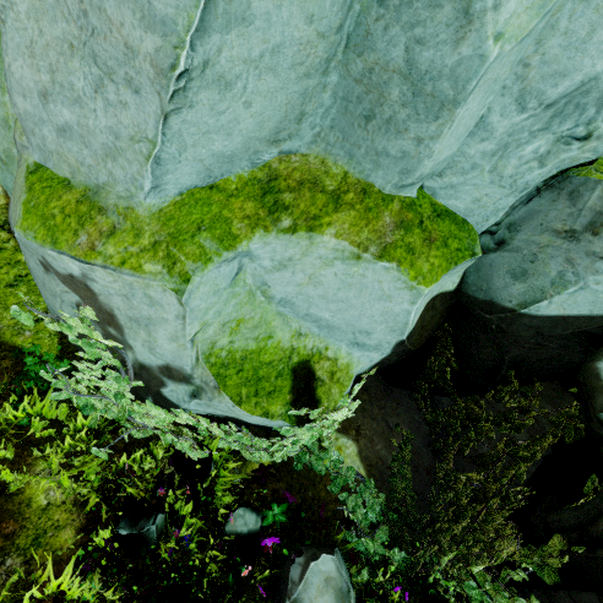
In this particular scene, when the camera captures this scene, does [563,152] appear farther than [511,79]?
Yes

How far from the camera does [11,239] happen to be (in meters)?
4.96

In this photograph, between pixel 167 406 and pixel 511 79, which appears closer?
pixel 511 79

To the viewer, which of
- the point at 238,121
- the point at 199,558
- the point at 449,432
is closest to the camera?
the point at 238,121

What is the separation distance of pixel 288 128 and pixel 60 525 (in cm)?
422

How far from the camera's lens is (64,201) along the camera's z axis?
3.55 m

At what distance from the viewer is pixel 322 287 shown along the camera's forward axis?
12.1ft

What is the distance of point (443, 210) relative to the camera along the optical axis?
387 centimetres

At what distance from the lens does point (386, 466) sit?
5.67 m

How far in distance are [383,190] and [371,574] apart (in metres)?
4.35

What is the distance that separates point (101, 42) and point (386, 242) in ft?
8.63

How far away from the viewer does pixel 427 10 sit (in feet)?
8.49

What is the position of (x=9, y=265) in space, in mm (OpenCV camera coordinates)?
(-3739, -463, 4715)

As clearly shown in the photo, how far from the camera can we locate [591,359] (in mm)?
3054

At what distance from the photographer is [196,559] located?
12.3 ft

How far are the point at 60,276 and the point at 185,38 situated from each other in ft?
8.65

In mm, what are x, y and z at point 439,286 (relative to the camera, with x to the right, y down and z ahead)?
(1390, -159, 4138)

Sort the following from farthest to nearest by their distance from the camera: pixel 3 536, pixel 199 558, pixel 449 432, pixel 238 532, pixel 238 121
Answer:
1. pixel 449 432
2. pixel 238 532
3. pixel 199 558
4. pixel 3 536
5. pixel 238 121

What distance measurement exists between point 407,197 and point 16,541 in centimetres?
471

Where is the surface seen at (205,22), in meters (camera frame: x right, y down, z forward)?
(-0.57, -1.63, 2.24)

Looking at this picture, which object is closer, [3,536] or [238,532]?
[3,536]

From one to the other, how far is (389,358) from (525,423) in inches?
61.9

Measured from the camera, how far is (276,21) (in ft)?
7.99
